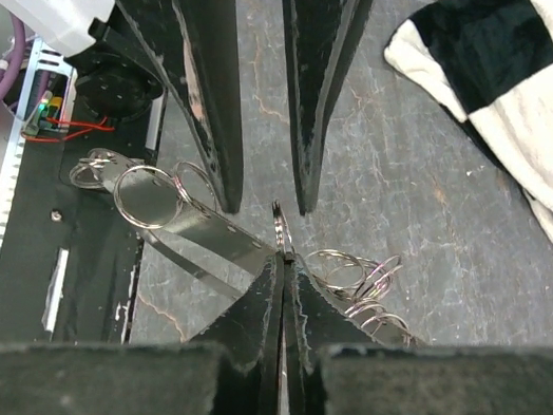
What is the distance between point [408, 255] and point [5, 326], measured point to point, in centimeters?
That's roughly 40.6 centimeters.
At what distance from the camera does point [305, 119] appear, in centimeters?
It's roughly 12.5 centimeters from the lens.
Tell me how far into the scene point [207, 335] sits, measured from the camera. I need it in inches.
About 3.3 inches from the camera.
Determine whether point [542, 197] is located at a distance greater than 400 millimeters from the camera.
Yes.
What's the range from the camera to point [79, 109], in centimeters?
Maybe 43.6 centimeters.
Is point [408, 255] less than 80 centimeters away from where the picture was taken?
Yes.
